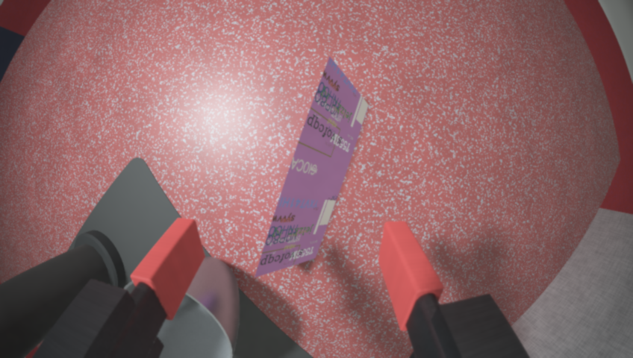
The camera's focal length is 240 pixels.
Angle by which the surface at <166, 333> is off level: 82°
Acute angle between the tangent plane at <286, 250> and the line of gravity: 33°
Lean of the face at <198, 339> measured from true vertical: 11°
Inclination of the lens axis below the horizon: 85°
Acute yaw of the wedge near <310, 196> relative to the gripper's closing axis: 71°
